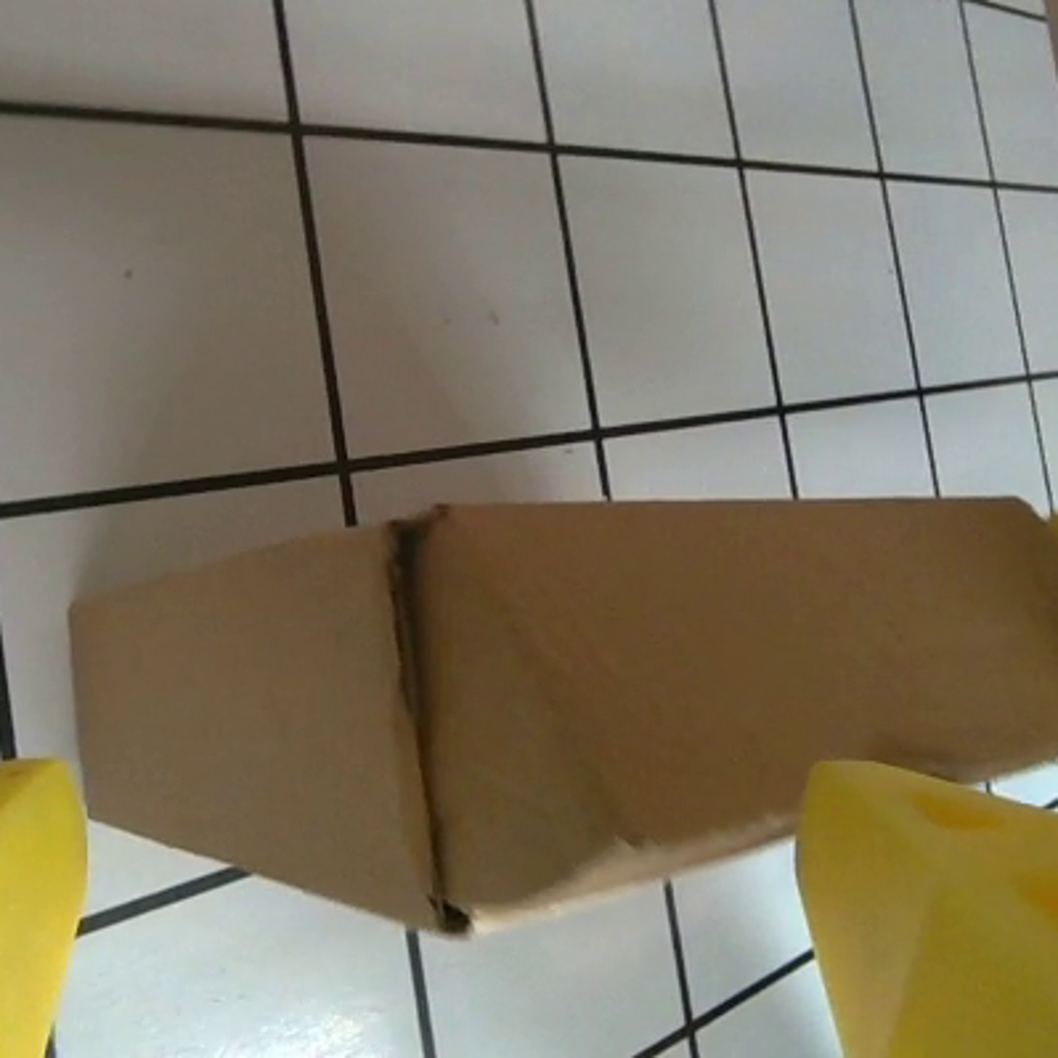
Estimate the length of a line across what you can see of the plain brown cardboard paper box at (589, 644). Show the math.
Actual size ~ 4.7 cm
Edge pixels: (559, 505), (640, 878)
Size in pixels = sqrt((640 - 559)**2 + (878 - 505)**2) = 382 px
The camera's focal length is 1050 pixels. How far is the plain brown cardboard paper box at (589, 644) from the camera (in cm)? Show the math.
Distance from the camera = focal length * actual size / size in pixels = 1050 * 4.7 / 382 = 12.9 cm
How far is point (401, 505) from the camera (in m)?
0.311
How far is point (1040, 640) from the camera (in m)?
0.176
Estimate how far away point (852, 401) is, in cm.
44.1
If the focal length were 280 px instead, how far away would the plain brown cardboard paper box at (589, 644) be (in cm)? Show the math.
Distance from the camera = focal length * actual size / size in pixels = 280 * 4.7 / 382 = 3.4 cm
